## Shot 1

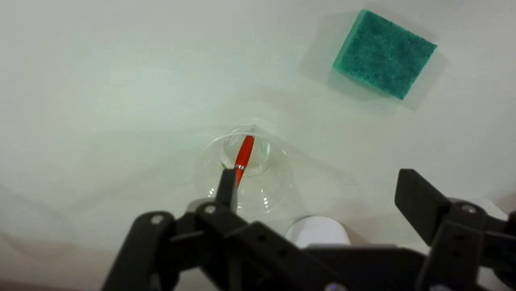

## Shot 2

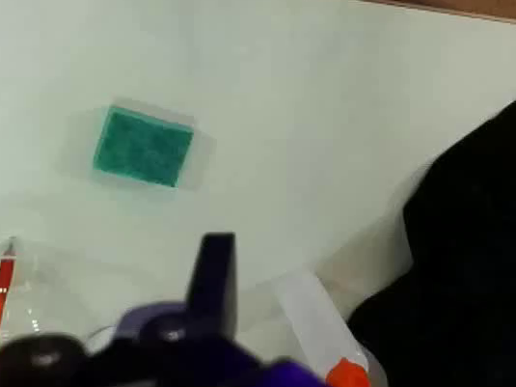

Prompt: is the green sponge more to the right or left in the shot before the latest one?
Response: Right.

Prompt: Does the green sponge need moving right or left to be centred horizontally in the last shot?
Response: Right.

